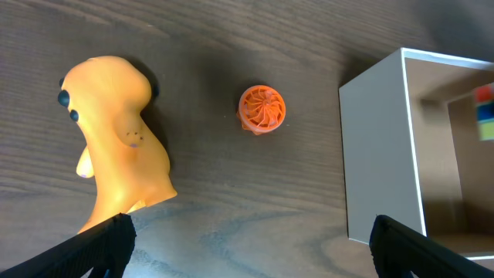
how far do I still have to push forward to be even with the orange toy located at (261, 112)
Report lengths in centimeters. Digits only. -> 18.0
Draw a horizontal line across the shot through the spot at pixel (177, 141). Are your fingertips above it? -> no
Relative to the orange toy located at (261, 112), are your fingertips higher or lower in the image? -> lower
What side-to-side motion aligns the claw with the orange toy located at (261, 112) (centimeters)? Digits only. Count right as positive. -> 1.3
